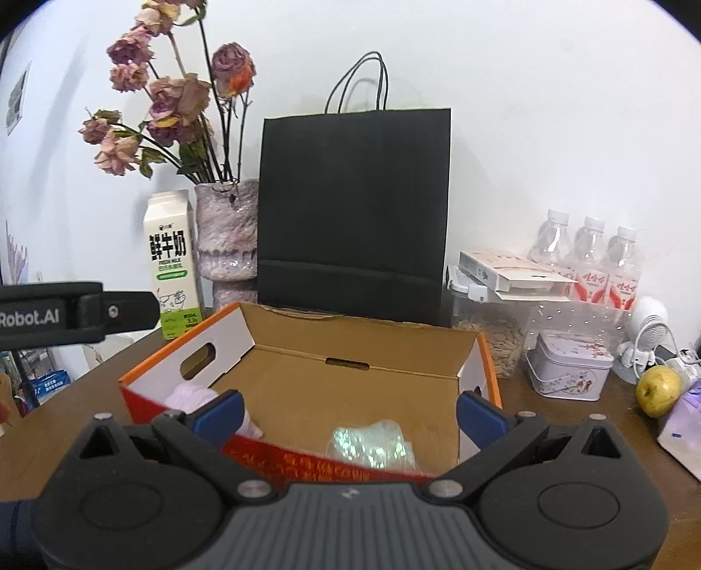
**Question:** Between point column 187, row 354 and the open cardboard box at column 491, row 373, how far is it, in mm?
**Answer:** 318 millimeters

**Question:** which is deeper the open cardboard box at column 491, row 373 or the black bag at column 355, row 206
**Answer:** The black bag

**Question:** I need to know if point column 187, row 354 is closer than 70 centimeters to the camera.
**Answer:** Yep

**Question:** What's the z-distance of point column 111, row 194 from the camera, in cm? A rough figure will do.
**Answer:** 63 centimeters

